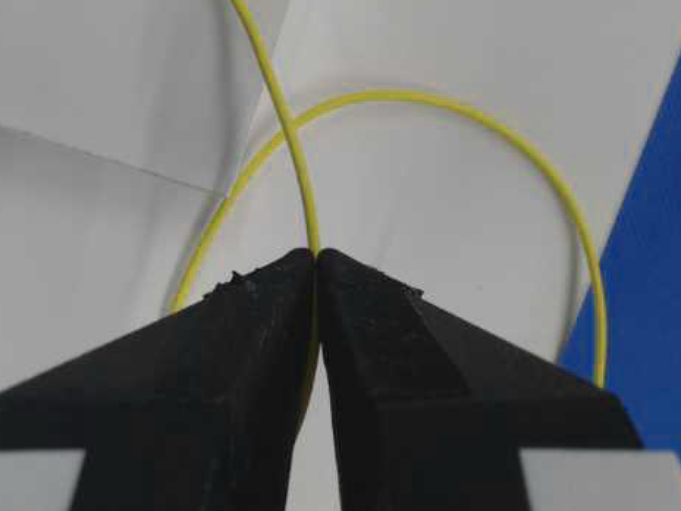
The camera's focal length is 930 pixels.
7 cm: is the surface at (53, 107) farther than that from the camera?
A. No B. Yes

B

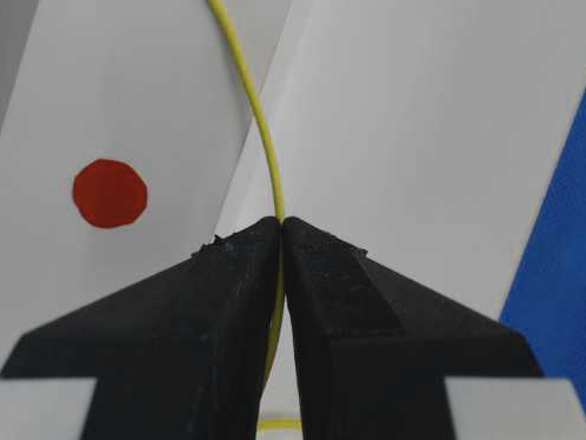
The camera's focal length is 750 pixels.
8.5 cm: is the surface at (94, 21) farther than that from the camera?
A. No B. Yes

B

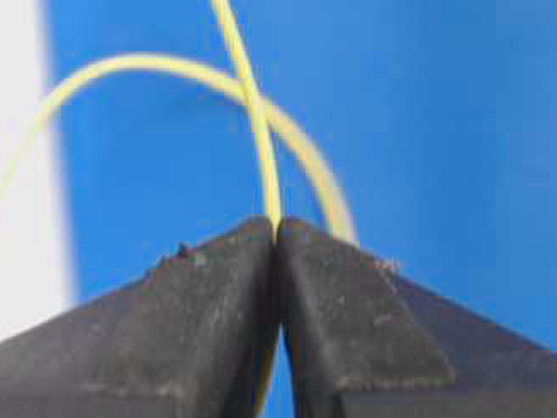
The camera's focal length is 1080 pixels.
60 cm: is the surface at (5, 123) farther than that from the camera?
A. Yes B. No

B

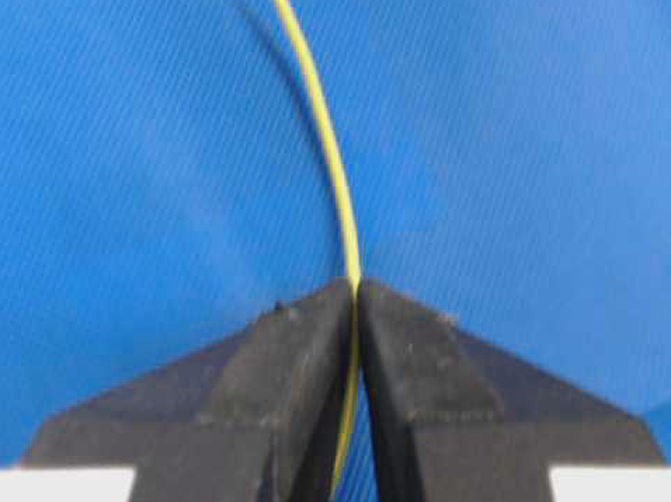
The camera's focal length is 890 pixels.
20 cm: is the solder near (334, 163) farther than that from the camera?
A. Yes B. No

B

